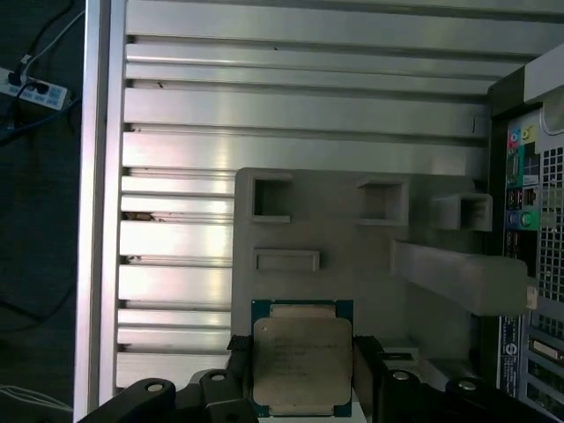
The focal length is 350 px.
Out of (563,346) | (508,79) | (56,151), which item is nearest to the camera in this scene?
(563,346)

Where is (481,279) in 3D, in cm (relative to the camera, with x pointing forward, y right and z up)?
(17.4, 10.1, -3.2)

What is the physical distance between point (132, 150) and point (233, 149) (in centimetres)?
9.0

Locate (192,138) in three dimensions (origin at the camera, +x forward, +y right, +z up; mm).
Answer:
(311, -80, 69)

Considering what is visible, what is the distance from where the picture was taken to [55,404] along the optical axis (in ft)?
3.644

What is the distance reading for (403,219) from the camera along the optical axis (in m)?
0.272

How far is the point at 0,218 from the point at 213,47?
1.138 meters

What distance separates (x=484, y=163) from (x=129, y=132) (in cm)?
32.5

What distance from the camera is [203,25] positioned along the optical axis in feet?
1.020

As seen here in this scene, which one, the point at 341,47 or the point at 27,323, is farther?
the point at 27,323

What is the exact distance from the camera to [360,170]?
12.44 inches

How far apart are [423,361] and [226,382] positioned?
270 mm

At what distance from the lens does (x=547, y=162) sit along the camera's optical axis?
25.8cm

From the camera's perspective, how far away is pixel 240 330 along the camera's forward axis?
30.6 cm

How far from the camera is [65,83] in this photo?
3.557ft

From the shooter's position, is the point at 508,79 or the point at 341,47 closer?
the point at 508,79

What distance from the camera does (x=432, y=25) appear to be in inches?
12.49

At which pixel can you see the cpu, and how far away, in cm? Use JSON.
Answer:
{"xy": [301, 363], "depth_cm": 14.5}
